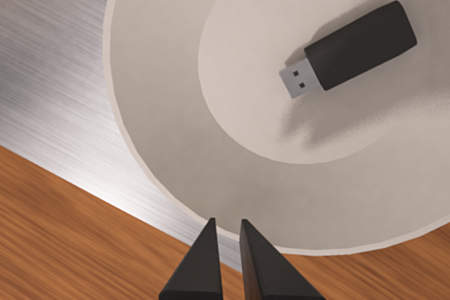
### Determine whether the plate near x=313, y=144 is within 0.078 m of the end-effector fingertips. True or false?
true

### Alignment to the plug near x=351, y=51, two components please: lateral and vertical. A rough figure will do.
right: 0.04 m, then up: 0.07 m

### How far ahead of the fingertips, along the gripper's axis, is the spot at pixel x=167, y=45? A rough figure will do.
0.03 m

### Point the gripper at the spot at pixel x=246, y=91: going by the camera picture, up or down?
up

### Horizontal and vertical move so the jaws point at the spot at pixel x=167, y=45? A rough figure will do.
left: 0.02 m, then up: 0.07 m

